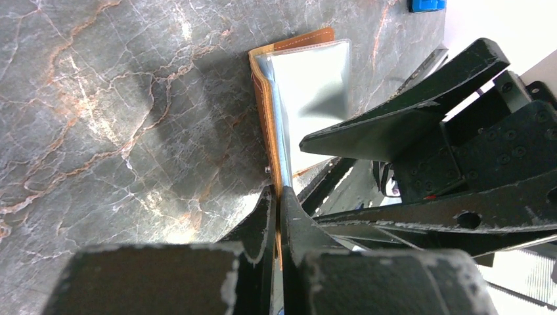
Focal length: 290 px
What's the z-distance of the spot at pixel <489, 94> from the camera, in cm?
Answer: Around 16.8 cm
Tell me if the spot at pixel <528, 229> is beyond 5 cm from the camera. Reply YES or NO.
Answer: YES
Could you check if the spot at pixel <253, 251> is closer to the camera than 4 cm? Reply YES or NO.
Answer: NO
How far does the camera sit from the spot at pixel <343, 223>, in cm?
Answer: Around 15.3 cm
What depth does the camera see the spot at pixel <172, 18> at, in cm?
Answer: Around 13.6 cm
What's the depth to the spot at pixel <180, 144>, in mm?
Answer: Around 152 mm
